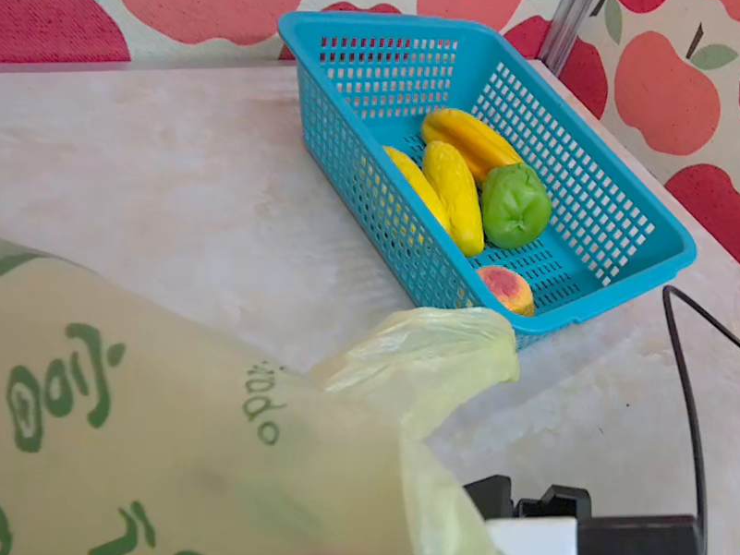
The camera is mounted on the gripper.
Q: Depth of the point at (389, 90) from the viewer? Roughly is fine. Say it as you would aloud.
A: sixty-five centimetres
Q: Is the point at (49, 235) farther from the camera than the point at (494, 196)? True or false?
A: false
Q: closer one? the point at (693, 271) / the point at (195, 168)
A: the point at (195, 168)
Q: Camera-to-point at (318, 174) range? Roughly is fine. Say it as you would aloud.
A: sixty centimetres
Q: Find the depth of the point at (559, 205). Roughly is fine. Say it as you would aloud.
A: sixty-two centimetres
